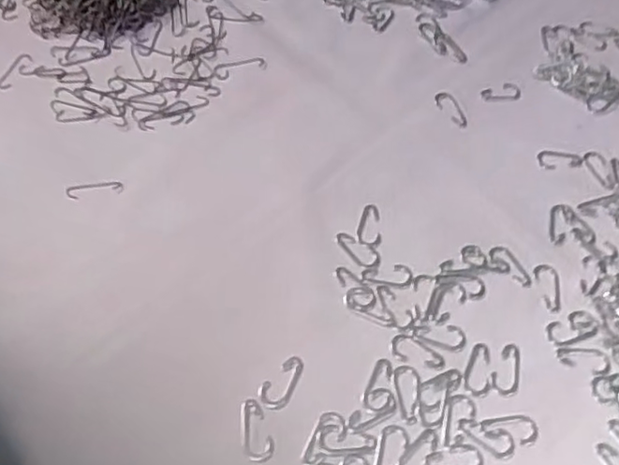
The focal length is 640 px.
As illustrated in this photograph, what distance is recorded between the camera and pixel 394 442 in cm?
39.4

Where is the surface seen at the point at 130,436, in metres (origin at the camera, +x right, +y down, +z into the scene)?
(-0.110, 0.125, 0.392)

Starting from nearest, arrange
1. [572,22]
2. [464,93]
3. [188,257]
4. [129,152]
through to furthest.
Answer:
[188,257] → [129,152] → [464,93] → [572,22]

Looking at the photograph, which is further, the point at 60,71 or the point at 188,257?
the point at 60,71

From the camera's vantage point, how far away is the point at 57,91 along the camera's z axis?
517mm

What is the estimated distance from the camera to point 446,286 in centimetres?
45.2

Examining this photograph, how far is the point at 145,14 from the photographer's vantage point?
0.561 meters

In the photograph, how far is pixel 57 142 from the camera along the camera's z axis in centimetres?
49.2

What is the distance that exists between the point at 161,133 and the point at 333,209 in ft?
0.496

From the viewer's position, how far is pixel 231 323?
42.7 centimetres

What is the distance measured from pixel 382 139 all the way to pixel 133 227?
0.209 metres

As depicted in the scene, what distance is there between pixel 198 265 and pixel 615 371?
29.1 cm

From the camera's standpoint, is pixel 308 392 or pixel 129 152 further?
pixel 129 152

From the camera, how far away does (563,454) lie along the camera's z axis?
1.303 feet

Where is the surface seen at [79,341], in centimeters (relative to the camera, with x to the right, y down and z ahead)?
(-15.0, 7.1, 41.7)

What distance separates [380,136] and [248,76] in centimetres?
12.3

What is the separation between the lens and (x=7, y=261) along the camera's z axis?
0.437m

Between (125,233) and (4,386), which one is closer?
(4,386)

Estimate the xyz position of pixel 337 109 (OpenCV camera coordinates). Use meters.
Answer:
(0.023, -0.102, 0.530)

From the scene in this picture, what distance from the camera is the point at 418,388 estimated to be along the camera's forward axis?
1.355 ft

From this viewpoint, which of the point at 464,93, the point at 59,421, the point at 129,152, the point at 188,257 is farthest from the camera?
the point at 464,93

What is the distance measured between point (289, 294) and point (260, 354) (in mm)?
47

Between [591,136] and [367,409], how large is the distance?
30.7 centimetres
